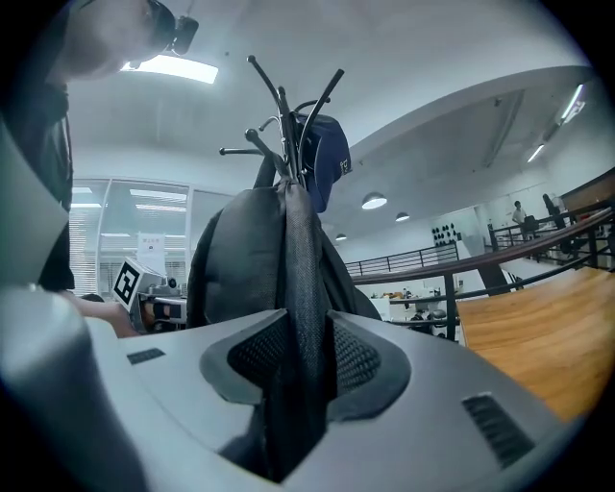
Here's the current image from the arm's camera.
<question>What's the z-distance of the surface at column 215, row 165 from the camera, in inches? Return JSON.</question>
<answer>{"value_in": 69.4}</answer>
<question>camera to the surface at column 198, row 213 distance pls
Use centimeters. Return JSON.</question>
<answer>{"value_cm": 161.1}</answer>
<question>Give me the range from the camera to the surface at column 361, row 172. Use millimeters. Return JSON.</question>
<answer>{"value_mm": 3123}</answer>
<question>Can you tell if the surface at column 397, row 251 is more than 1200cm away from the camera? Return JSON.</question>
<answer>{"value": false}</answer>
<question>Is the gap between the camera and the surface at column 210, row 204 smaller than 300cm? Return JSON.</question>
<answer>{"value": true}</answer>
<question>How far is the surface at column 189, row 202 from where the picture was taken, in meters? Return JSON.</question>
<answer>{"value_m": 1.458}</answer>
